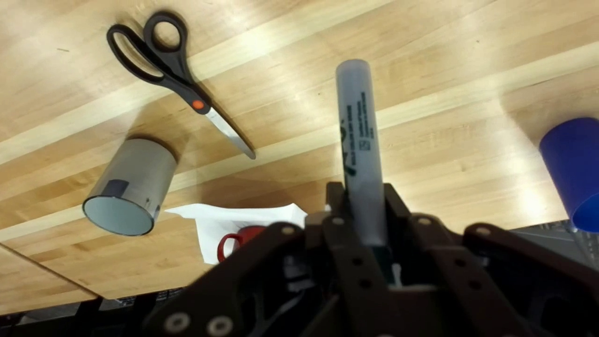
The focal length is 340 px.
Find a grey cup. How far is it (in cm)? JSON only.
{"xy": [140, 171], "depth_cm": 37.0}
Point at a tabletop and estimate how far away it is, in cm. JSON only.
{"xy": [290, 28], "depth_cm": 30.6}
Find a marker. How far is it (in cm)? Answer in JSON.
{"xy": [359, 135], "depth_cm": 15.7}
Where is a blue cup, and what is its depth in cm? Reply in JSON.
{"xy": [571, 164], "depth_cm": 33.6}
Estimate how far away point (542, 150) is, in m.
0.38
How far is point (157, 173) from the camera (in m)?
0.38
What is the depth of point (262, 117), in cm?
38.1
